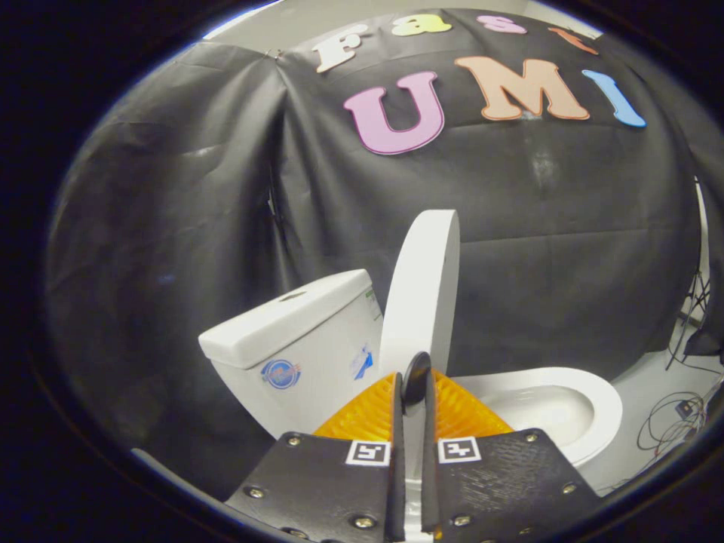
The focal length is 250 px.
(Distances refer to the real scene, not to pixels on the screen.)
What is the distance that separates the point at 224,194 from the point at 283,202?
21.2 cm

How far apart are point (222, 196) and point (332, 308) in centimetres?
50.4

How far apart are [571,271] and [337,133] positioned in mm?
882

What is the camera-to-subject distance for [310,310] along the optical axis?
0.324m

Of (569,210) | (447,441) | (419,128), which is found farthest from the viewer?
(419,128)

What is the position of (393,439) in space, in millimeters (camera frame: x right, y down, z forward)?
(8, 73, 73)

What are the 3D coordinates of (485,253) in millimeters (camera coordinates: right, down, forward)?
(333, -59, 613)

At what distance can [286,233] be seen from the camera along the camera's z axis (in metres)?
0.759

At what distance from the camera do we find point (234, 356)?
227 mm

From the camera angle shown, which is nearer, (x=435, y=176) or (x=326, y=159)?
(x=435, y=176)

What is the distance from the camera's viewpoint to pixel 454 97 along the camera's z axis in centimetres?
50.4

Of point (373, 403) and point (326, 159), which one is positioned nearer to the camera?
point (373, 403)

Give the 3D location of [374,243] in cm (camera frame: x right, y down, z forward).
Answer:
(3.7, -10.1, 76.4)

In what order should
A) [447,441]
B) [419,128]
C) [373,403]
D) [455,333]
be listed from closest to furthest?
[447,441], [373,403], [419,128], [455,333]

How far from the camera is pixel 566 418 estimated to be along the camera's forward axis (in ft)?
0.890

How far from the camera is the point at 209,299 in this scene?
0.537 meters

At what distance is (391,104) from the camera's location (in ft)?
1.978

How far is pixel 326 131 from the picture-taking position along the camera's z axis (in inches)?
28.76

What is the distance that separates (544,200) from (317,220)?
672 mm

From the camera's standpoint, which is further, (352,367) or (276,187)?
(276,187)

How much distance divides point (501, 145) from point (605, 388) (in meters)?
0.716

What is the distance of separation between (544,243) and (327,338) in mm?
595

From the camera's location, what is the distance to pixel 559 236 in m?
0.497
